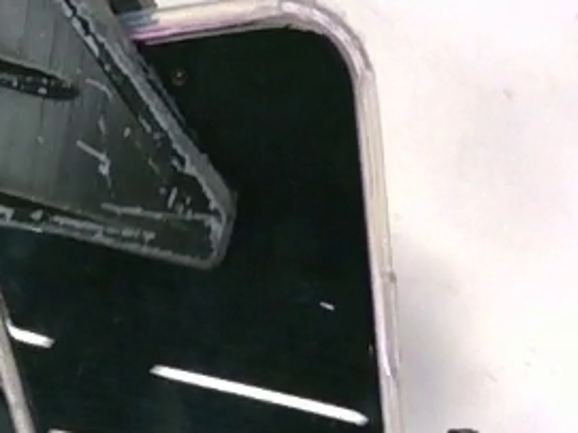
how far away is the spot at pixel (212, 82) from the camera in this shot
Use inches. Depth: 6.1in.
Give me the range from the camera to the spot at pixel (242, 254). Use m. Maybe 0.163m.
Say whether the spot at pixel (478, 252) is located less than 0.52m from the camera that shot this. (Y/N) Y
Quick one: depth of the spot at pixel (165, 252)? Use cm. Depth: 15.5cm.
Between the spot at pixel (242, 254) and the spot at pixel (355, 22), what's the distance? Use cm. It comes to 19.7cm.
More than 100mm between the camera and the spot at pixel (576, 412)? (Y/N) Y
